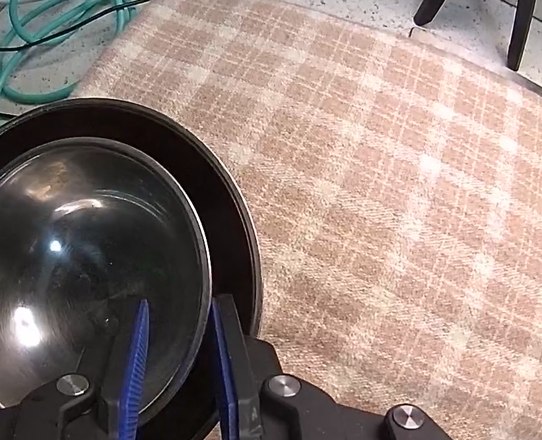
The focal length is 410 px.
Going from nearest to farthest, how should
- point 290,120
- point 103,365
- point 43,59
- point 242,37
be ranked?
point 103,365, point 290,120, point 242,37, point 43,59

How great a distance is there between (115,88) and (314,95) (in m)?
0.119

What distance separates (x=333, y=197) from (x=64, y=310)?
0.137m

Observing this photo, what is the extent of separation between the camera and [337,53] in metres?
0.239

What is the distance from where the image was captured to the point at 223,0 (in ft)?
0.838

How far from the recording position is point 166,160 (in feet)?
0.453

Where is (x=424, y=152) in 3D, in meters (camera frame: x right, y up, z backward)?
(0.087, 0.036, -0.214)

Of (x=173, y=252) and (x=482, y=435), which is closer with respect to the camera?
(x=173, y=252)

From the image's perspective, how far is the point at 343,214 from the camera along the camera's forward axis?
7.93 inches

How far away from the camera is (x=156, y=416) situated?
0.114 meters

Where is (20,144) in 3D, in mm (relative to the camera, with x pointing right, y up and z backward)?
(-102, 31, -143)

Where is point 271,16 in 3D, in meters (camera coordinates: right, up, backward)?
(0.006, 0.134, -0.248)

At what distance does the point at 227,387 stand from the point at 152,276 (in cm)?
7.2

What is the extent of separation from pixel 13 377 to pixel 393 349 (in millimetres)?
165

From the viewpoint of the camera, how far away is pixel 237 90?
0.747 feet

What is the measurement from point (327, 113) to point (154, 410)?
0.174m

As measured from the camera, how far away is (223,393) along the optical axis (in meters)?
0.083

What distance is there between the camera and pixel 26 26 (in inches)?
11.89

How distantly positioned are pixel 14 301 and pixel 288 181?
142 millimetres

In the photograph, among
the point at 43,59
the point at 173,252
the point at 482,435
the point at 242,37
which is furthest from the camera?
the point at 43,59

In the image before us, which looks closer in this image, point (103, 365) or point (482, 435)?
point (103, 365)

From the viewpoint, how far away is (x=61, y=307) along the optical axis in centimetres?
15.0

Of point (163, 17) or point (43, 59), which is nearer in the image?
point (163, 17)
